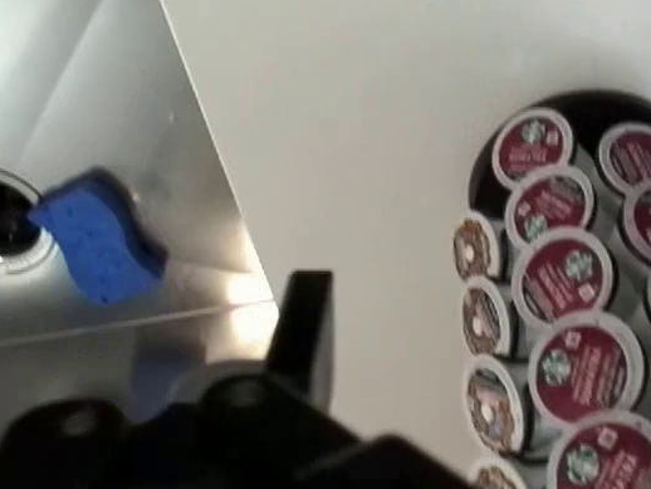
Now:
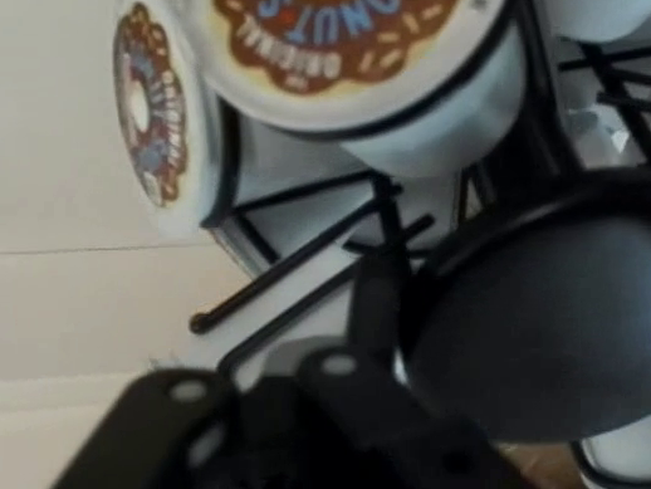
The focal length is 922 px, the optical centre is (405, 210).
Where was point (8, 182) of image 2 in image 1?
hidden
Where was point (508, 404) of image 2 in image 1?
out of view
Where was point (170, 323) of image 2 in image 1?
out of view
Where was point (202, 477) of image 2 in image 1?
on the gripper
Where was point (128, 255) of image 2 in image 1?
out of view
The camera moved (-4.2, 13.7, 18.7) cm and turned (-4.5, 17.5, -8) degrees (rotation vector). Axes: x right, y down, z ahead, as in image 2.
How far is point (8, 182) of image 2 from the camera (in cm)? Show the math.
Same point in image 1: hidden, so can't triangulate
Depth: about 53.2 cm
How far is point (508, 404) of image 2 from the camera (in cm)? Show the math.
Same point in image 1: out of view, so can't triangulate
Depth: about 17.2 cm
